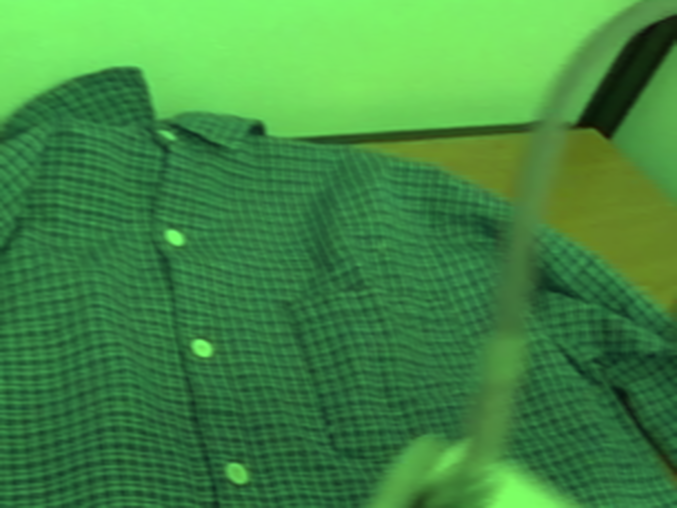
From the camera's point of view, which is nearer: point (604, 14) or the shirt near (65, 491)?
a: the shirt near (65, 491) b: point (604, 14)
a
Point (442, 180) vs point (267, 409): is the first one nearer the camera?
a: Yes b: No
b
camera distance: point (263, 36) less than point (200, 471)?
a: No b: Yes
a
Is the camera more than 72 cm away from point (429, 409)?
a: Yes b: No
b
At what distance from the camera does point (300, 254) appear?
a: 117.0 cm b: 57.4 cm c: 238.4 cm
b
